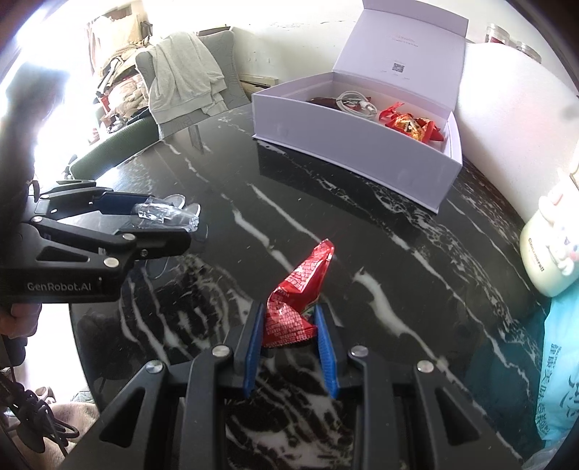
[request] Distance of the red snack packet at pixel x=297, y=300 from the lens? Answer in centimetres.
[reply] 11.9 cm
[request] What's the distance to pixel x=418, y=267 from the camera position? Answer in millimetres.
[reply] 153 mm
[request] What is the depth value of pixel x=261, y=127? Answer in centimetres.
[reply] 23.6 cm
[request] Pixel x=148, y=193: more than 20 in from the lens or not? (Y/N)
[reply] N
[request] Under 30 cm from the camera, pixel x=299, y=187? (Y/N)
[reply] Y
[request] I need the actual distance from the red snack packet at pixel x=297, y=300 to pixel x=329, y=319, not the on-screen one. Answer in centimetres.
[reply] 2.5 cm
